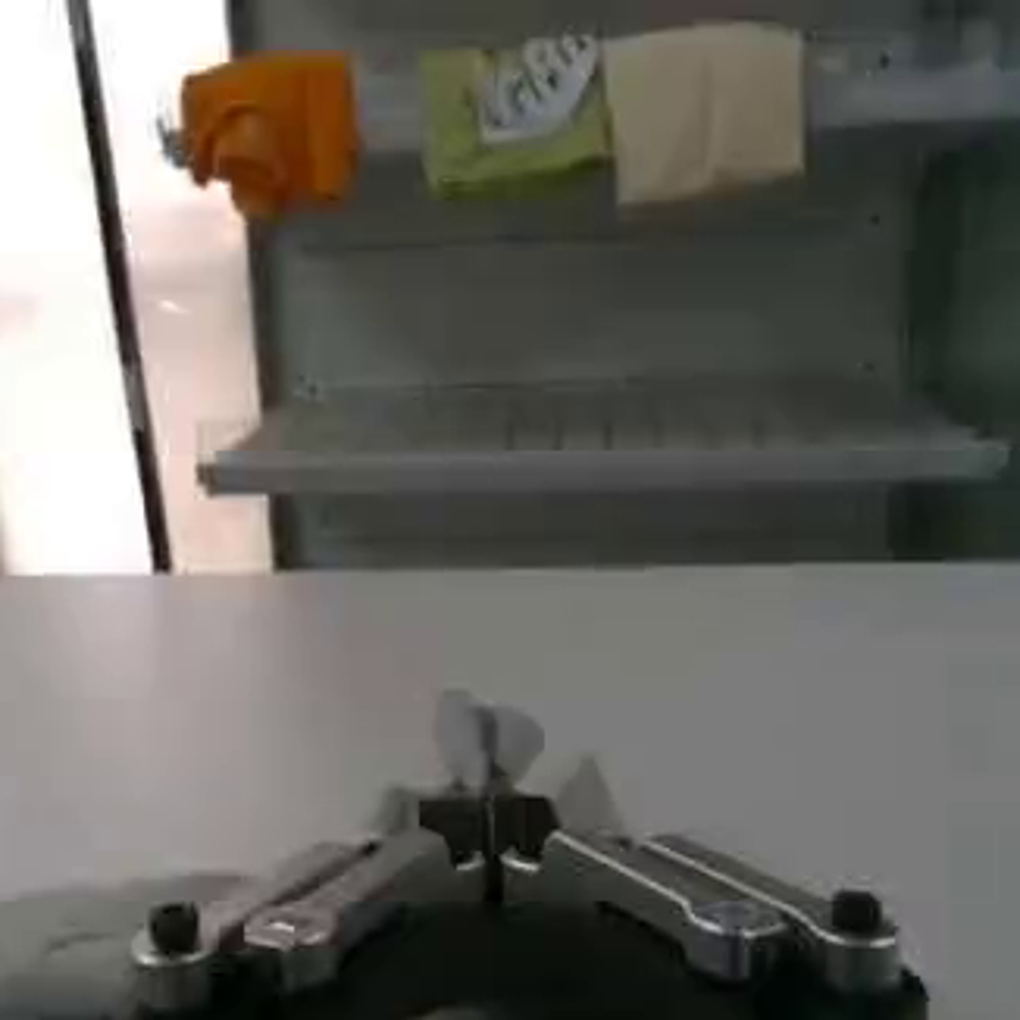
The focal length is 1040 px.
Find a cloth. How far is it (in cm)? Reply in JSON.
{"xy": [705, 86], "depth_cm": 102.1}
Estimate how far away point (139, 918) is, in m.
0.343
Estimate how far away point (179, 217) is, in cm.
169.3
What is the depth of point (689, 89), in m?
1.023
